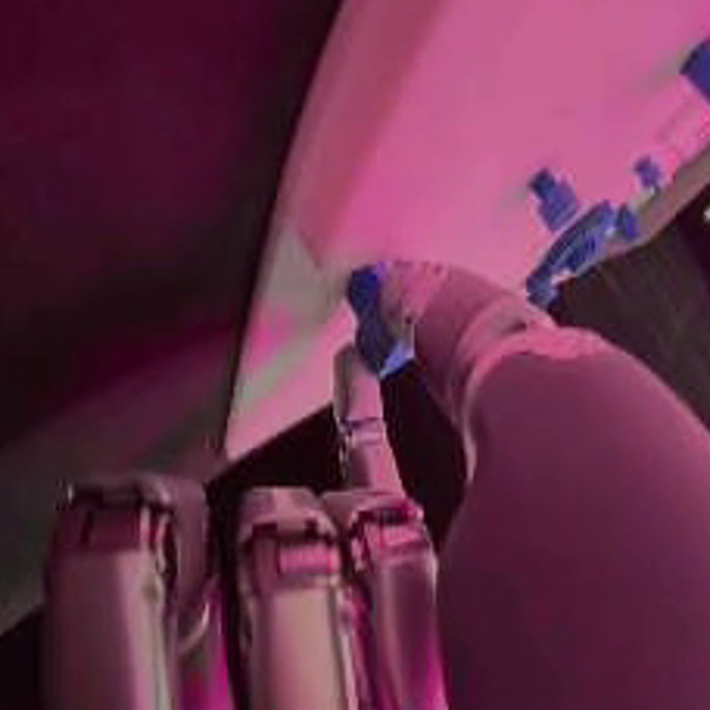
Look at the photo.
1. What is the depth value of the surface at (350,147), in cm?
It's 8.1 centimetres away.
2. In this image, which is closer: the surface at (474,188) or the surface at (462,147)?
The surface at (462,147) is closer.
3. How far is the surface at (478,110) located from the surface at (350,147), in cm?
Roughly 2.8 centimetres.
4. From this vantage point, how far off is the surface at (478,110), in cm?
The camera is 8.4 centimetres from the surface at (478,110).
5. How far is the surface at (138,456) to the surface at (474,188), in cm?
Roughly 13.1 centimetres.
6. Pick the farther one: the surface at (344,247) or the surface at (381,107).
Farther: the surface at (344,247)
